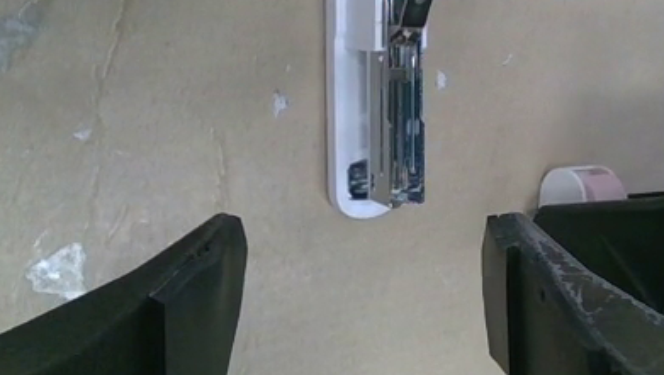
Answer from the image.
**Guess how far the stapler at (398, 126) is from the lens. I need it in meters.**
0.244m

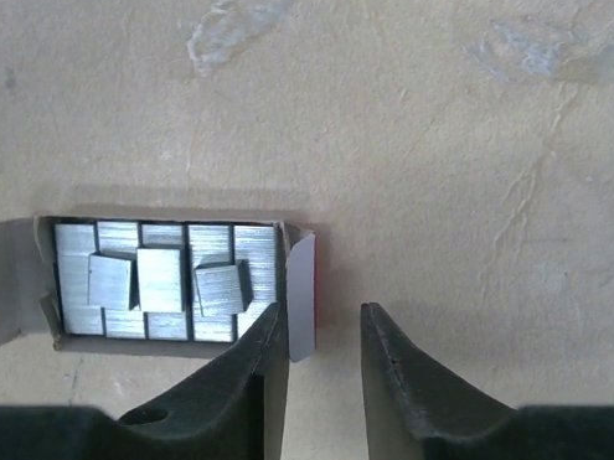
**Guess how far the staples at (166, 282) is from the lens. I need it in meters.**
0.155m

